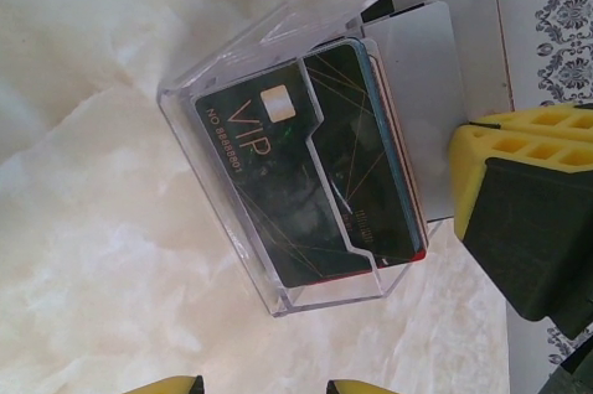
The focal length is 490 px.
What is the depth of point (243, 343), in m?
0.196
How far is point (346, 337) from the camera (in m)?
0.262
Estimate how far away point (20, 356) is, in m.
0.126
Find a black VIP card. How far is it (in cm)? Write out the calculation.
Location: (261, 120)
Opposite edges: (243, 203), (384, 147)
Apparent size = √((384 − 243)² + (203 − 147)²) = 152 px
Physical size ≈ 5.2 cm
Distance from the camera = focal length × physical size ÷ apparent size = 490 × 5.2 ÷ 152 = 16.8 cm
